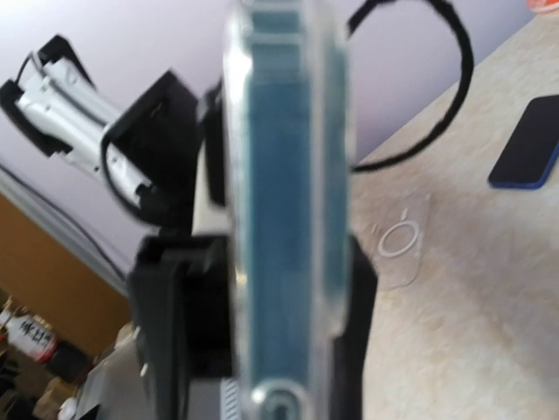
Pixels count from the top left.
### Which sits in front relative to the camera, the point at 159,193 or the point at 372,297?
point at 372,297

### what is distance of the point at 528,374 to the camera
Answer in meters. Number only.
0.300

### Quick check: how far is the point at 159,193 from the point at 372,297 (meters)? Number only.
0.140

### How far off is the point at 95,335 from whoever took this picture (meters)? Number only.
1.612

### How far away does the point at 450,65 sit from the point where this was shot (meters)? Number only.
0.731

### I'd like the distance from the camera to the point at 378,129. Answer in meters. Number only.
0.768

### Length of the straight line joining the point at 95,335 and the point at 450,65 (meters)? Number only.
1.521

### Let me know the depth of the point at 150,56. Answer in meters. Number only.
0.675

